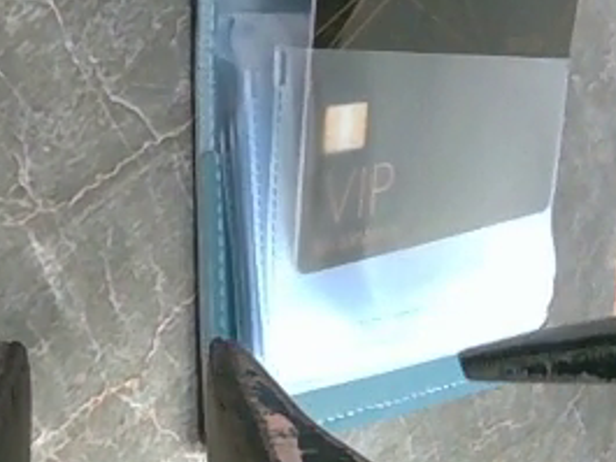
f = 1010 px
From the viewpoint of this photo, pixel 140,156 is 6.9 in away.
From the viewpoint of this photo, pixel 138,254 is 6.9 in away.
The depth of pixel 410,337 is 8.6 in.
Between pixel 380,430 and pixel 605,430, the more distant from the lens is pixel 605,430.
